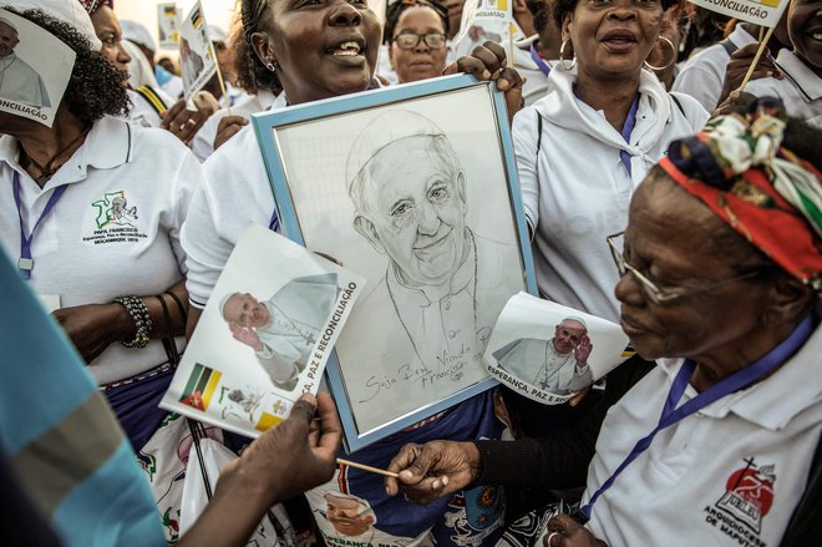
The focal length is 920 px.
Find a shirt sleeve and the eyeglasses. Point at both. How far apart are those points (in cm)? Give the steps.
Shirt sleeve: pixel (557, 446), depth ≈ 126.9 cm
Eyeglasses: pixel (665, 290), depth ≈ 100.3 cm
Offset across the image ≈ 23.2 cm
Depth offset = 126.9 - 100.3 = 26.6 cm
Distance = sqrt(offset across the image^2 + depth offset^2) = sqrt(23.2^2 + 26.6^2) = 35.3 cm
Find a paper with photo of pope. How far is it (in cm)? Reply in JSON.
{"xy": [263, 334], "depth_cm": 109.9}
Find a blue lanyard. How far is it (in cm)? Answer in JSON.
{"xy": [709, 395], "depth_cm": 104.1}
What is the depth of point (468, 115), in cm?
121.7
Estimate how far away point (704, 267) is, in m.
0.971
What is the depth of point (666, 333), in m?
1.027
